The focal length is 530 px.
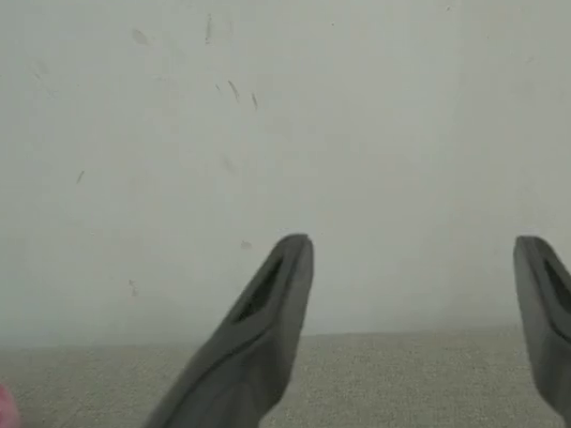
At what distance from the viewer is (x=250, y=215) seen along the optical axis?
1.846 feet

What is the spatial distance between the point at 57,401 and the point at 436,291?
14.02 inches

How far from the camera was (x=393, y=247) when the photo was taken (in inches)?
21.80

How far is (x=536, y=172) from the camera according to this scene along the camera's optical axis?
49.5 centimetres

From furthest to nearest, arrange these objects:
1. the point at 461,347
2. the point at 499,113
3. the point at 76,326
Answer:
the point at 76,326 → the point at 499,113 → the point at 461,347

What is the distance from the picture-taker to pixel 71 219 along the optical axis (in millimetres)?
594

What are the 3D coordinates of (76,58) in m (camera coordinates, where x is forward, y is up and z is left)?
(0.522, 0.143, 0.185)

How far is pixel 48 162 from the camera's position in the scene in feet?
1.868

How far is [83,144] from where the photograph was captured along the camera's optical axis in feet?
1.827

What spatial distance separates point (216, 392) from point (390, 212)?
476 millimetres

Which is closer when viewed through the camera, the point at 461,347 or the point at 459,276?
the point at 461,347

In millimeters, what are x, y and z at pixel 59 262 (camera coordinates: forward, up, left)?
(618, -49, 229)

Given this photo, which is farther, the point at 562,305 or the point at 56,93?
the point at 56,93

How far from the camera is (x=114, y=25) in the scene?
504mm

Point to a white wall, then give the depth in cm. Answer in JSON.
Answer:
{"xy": [420, 15], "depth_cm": 45.5}

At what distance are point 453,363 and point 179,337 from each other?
338 mm

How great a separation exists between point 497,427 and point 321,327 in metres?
0.295

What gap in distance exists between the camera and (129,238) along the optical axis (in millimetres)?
593
